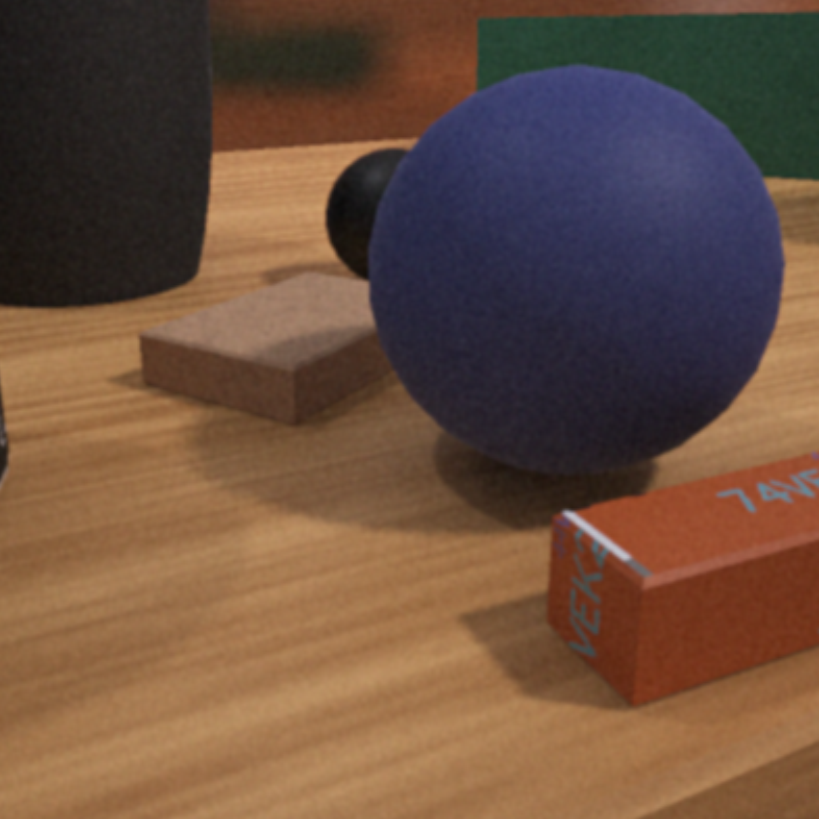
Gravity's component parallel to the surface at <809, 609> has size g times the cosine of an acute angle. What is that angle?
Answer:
0°.
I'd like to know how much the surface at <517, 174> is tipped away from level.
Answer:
50°.
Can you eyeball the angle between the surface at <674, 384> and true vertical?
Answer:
14°.
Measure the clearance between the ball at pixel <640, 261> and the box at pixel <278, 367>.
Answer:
0.7 inches.
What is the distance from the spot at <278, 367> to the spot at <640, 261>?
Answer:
3.1 inches.
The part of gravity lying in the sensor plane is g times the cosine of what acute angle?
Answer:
23°.
